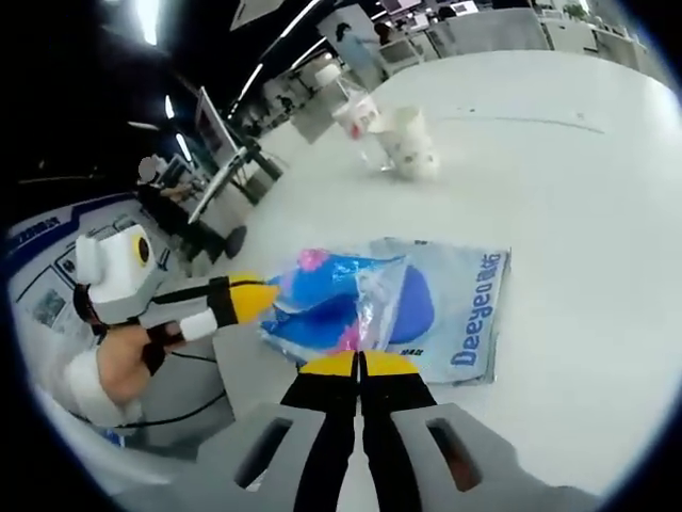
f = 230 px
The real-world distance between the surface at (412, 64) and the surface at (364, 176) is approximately 106 in.
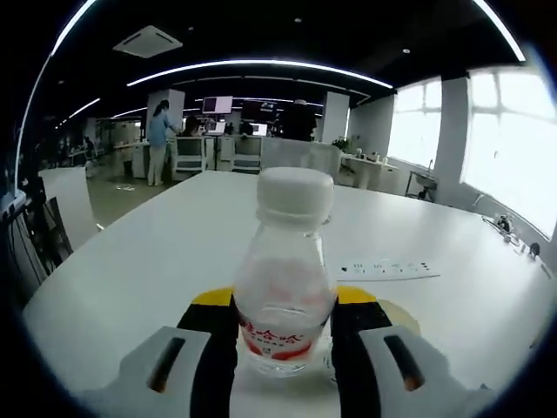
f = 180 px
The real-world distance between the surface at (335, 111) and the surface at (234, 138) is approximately 155 in.
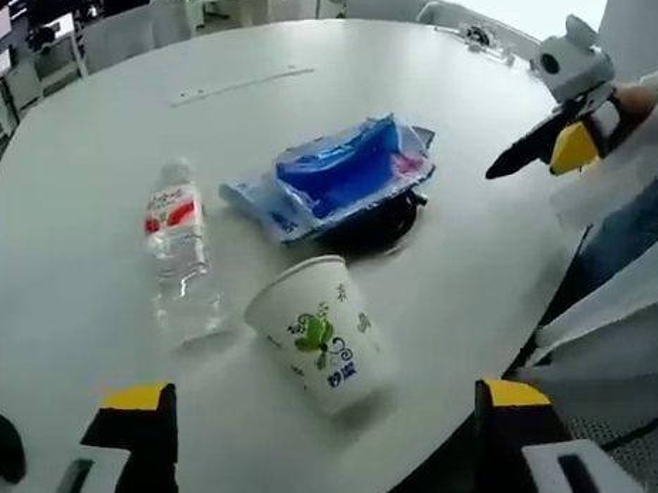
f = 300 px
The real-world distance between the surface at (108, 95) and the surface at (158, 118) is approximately 11 in.
